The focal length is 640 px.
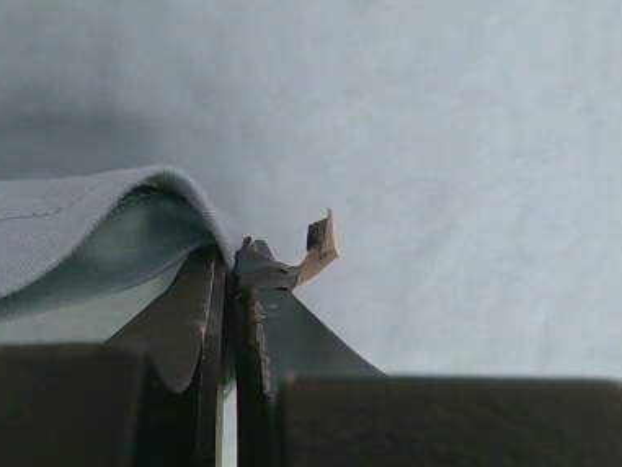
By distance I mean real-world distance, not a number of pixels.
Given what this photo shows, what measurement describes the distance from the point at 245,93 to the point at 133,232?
6.3cm

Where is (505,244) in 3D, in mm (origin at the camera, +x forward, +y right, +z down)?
(246, 71, 3)

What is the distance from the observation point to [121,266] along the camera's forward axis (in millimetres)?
156

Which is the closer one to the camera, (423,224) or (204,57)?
(204,57)

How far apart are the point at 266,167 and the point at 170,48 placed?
1.89 inches

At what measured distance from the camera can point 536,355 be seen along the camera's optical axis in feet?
0.87

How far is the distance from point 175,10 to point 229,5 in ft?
0.05

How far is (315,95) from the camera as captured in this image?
0.20m

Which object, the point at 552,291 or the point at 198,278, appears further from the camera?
the point at 552,291

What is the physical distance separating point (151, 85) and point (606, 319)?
20.4 centimetres

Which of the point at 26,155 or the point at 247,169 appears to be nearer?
the point at 26,155

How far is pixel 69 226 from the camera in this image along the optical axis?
0.14m

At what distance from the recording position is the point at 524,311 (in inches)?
10.11

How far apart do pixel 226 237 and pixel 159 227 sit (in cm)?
2.8

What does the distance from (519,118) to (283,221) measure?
96 millimetres

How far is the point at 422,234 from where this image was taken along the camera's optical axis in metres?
0.23

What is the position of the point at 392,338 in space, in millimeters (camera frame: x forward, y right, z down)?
(237, 29, 37)

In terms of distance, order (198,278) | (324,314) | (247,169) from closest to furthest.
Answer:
(198,278) → (247,169) → (324,314)

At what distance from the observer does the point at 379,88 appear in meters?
0.21

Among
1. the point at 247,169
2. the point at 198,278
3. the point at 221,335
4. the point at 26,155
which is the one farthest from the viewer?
the point at 247,169

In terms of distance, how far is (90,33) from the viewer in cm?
17.5

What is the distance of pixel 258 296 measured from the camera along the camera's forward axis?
10.7cm

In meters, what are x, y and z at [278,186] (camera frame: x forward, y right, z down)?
(0.207, -0.011, -0.015)
